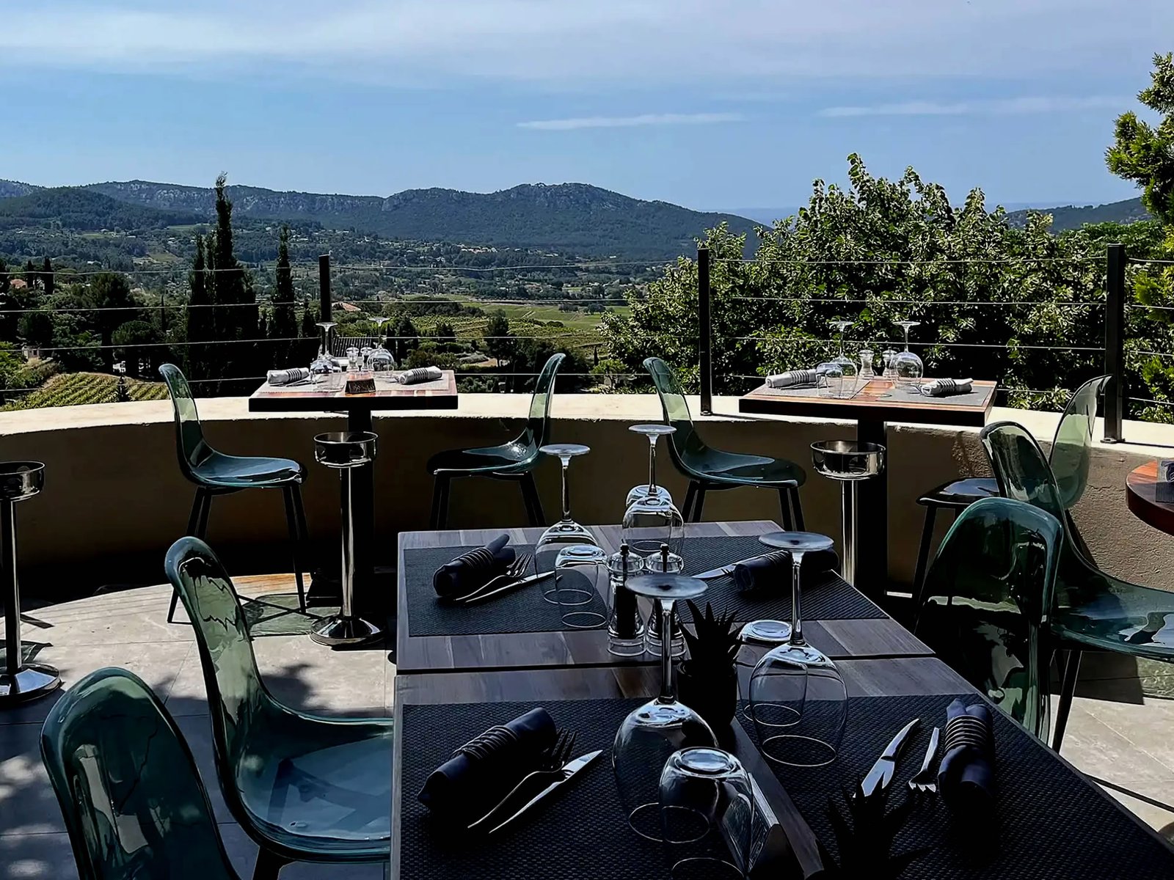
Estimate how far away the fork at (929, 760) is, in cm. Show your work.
Opposite edges: (933, 728), (930, 794)
Physical size ~ 8.2 cm
Size in pixels = sqrt((933 - 930)**2 + (794 - 728)**2) = 66 px
Focal length ~ 1200 px
Distance = focal length * physical size / size in pixels = 1200 * 8.2 / 66 = 149.1 cm
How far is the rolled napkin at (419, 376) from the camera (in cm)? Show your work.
Opposite edges: (396, 379), (442, 372)
Physical size ~ 19.7 cm
Size in pixels = sqrt((442 - 396)**2 + (379 - 372)**2) = 47 px
Distance = focal length * physical size / size in pixels = 1200 * 19.7 / 47 = 503.0 cm
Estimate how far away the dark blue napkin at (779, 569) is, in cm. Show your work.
Opposite edges: (734, 584), (836, 554)
Physical size ~ 20.8 cm
Size in pixels = sqrt((836 - 734)**2 + (584 - 554)**2) = 106 px
Distance = focal length * physical size / size in pixels = 1200 * 20.8 / 106 = 235.5 cm
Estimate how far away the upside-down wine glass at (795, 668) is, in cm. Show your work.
Opposite edges: (798, 531), (796, 766)
Physical size ~ 31.5 cm
Size in pixels = sqrt((798 - 796)**2 + (766 - 531)**2) = 235 px
Distance = focal length * physical size / size in pixels = 1200 * 31.5 / 235 = 160.9 cm
